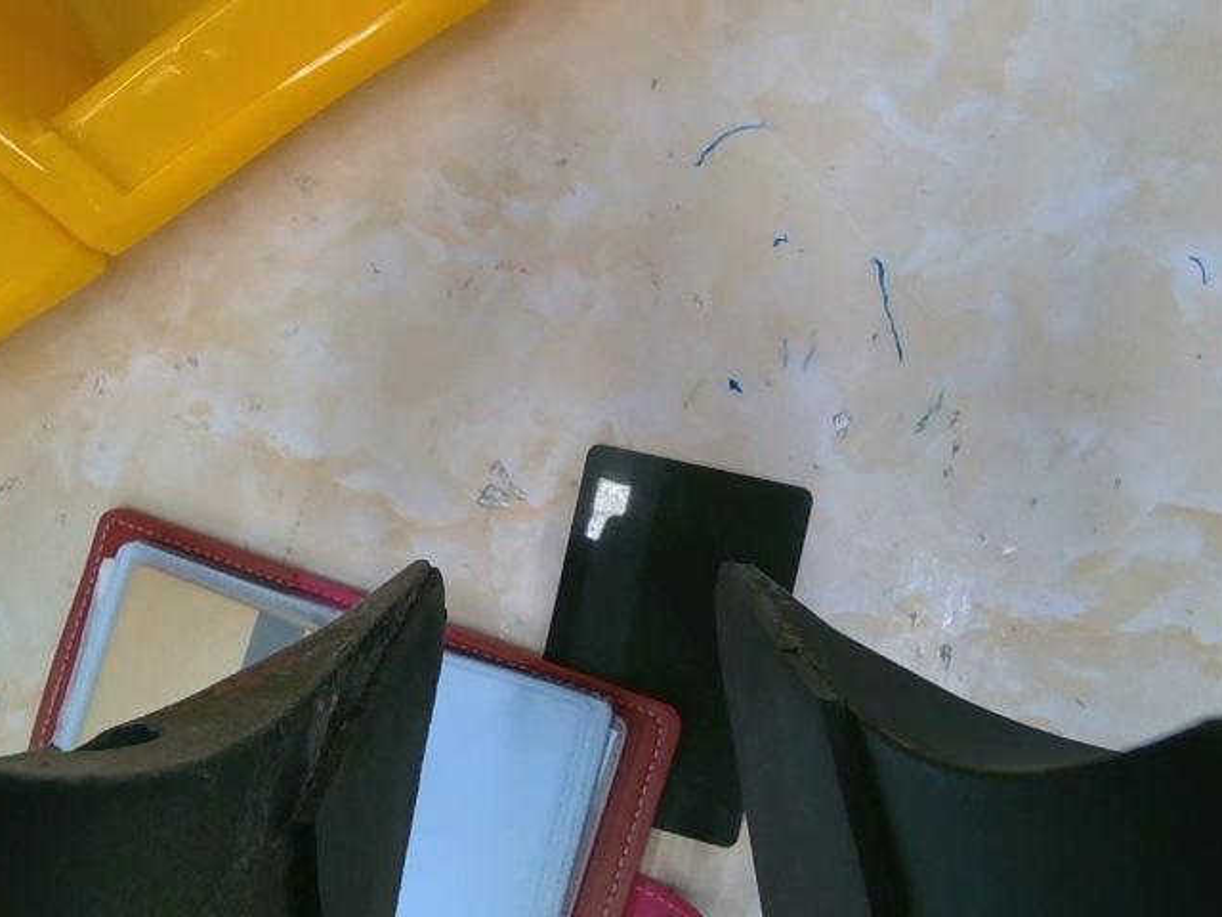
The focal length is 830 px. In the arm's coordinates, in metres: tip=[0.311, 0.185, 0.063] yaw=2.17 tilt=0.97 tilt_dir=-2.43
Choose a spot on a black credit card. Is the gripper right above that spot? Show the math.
Black credit card: at (676, 574)
Going straight down, the gripper lands at: (621, 568)
Error right in the image ≈ 0.014 m
Error up in the image ≈ -0.001 m
Image right, in the arm's axes = (cos(yaw), sin(yaw)) = (cos(2.17), sin(2.17)) = (-0.564, 0.826)
Image up, in the arm's axes = (-sin(yaw), cos(yaw)) = (-0.826, -0.564)
Move = error right × image right + error up × image up = 0.014 × (-0.564, 0.826) + (-0.001) × (-0.826, -0.564) = (-0.007, 0.012) m
Target = tip + move = (0.311, 0.185) + (-0.007, 0.012) = (0.304, 0.197) m
Distance to move = √((-0.007)² + 0.012²) = 0.014 m
Lined up (within 0.02 m)? 0.014 < 0.02, so yes
